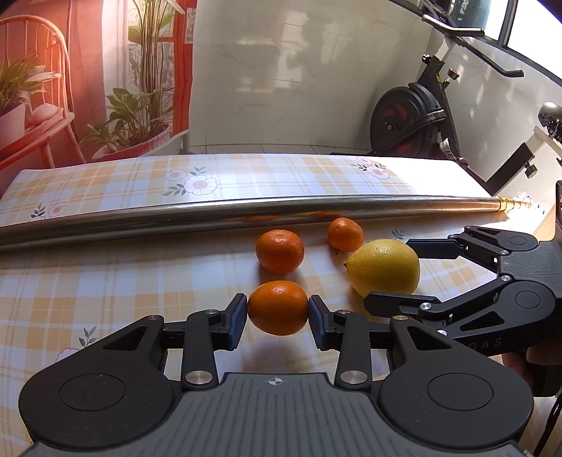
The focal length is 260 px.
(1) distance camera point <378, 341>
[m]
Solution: About 0.094 meters from the camera.
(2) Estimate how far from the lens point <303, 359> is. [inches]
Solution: Depth: 6.8 inches.
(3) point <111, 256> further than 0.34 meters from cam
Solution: no
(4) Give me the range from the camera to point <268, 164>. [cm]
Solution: Maybe 34.5 centimeters.
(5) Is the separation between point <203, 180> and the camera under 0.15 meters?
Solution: no
